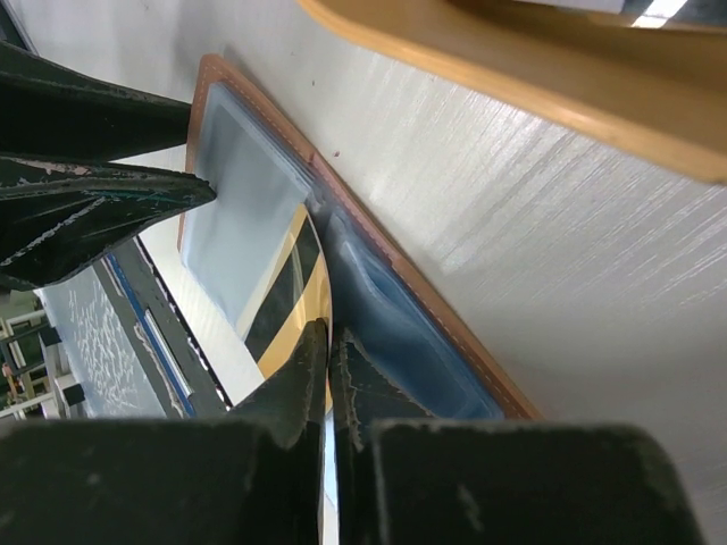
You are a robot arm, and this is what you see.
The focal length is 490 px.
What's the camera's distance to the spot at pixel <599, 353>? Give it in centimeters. 9.9
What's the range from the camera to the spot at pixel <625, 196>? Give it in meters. 0.087
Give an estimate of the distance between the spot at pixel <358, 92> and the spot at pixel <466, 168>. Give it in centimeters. 3.8
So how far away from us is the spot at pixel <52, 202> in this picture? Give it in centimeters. 15.9
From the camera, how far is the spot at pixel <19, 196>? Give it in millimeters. 154
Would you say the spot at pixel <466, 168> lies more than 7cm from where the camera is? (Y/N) Y
